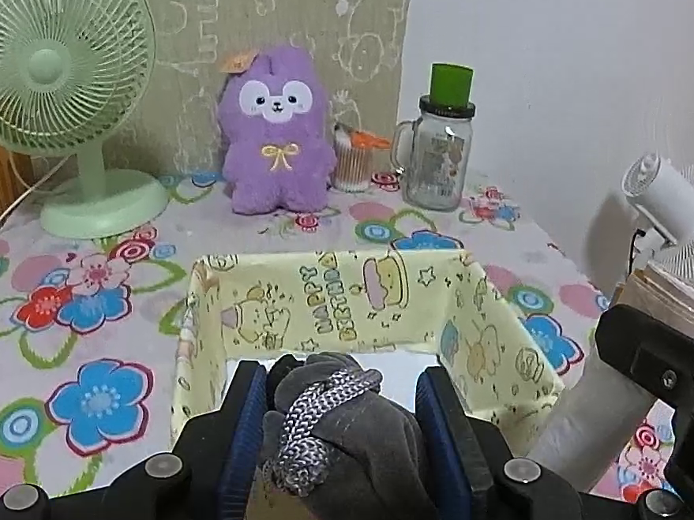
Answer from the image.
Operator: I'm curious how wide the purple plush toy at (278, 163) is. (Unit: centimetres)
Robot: That'd be about 12.4 cm.
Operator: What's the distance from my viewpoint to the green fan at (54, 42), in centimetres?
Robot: Its depth is about 35.8 cm.
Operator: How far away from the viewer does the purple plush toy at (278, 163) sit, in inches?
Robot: Its depth is about 21.9 in.
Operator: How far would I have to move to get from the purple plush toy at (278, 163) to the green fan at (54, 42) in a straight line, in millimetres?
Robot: About 288 mm apart.
